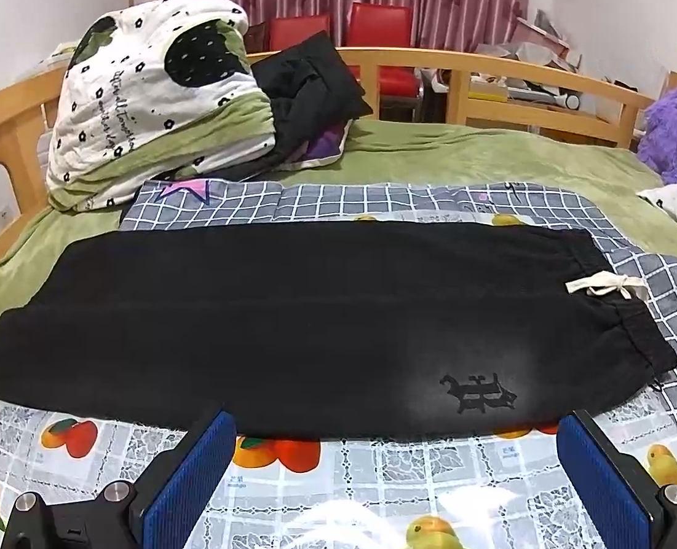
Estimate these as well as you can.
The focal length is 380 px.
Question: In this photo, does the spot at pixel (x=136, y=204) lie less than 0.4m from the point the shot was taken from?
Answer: no

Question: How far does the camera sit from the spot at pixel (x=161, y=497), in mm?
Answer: 68mm

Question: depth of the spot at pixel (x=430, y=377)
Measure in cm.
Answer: 35.5cm

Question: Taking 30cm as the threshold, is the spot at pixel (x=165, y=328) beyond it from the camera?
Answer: yes

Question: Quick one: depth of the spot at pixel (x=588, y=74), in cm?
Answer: 154.7cm

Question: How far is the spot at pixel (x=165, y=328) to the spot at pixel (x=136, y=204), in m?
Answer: 0.451m

